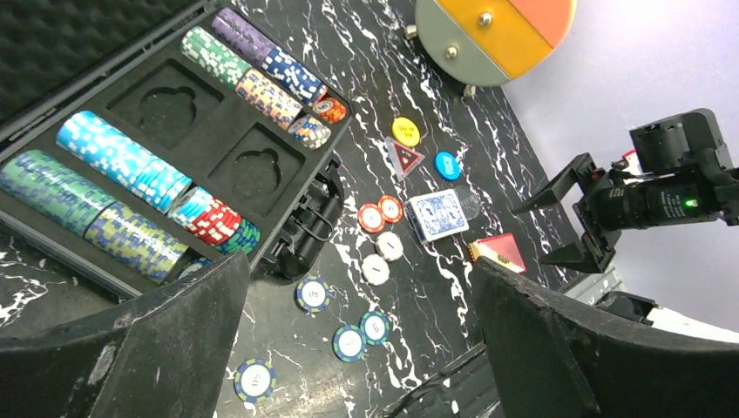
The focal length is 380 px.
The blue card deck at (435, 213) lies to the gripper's right.
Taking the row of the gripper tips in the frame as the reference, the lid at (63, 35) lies above it.
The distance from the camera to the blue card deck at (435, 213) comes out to 54 centimetres.
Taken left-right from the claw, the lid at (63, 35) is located 26 centimetres to the left.
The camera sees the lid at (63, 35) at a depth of 33 centimetres.
